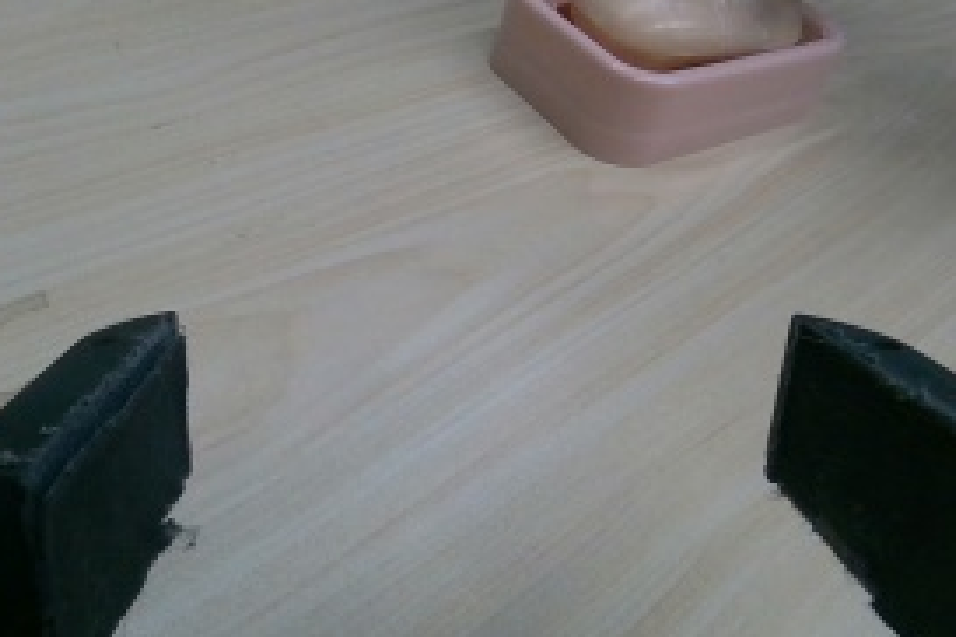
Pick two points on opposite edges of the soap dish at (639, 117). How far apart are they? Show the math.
Actual size ~ 12.9 cm
Edge pixels: (498, 39), (810, 106)
Apparent size = sqrt((810 - 498)**2 + (106 - 39)**2) = 319 px
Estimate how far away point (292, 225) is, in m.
0.229
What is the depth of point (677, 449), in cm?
19.5
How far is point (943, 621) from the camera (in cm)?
7.0
